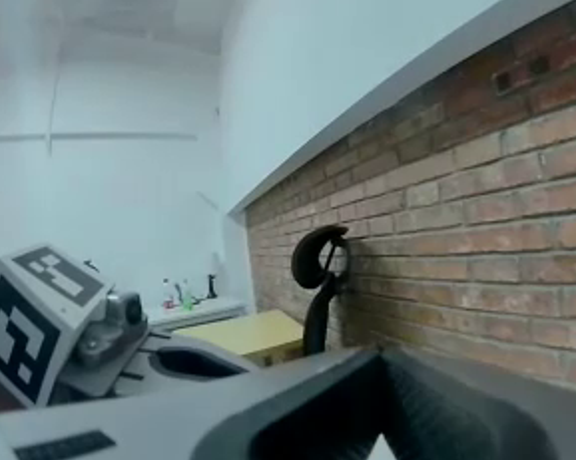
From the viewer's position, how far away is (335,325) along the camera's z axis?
3.607 feet

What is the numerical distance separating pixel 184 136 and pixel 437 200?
224.4cm

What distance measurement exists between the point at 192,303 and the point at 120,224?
762mm

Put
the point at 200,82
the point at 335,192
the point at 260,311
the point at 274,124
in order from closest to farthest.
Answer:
1. the point at 335,192
2. the point at 274,124
3. the point at 260,311
4. the point at 200,82

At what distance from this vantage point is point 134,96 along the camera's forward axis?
2305mm

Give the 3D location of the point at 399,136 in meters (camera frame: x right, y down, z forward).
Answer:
(0.263, -0.232, 0.679)

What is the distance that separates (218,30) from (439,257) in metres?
2.731

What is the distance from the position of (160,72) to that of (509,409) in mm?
2906

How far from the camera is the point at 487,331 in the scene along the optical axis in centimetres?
48.4

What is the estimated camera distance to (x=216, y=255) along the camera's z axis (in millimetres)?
2373

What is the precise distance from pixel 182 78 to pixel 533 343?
2.828 meters

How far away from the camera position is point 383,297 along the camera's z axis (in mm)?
800

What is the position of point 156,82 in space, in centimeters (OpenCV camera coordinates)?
(-112.1, -114.0, 236.6)

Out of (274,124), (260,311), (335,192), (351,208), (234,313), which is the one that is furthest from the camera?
(260,311)

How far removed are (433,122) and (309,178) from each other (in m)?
0.673

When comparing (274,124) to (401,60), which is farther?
(274,124)

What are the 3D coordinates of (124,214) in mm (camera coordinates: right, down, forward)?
(-1173, -98, 2207)

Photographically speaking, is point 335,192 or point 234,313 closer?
point 335,192

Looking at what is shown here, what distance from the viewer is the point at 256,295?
7.573ft

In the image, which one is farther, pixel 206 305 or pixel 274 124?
pixel 206 305

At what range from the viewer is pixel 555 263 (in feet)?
1.132

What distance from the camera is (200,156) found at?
2.424m

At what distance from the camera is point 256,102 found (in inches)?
55.27
